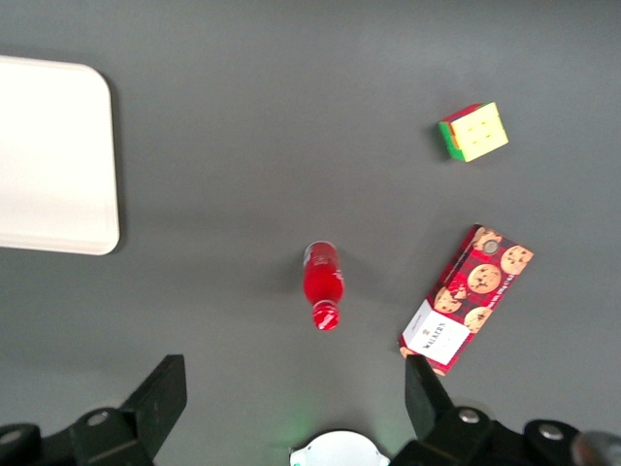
Do we move right or left to line up with the bottle at <324, 286>? Answer: Should be right.
From the fingertips, how far forward (along the gripper axis) is the bottle at <324, 286>? A rough figure will do. Answer: Something like 29 centimetres.
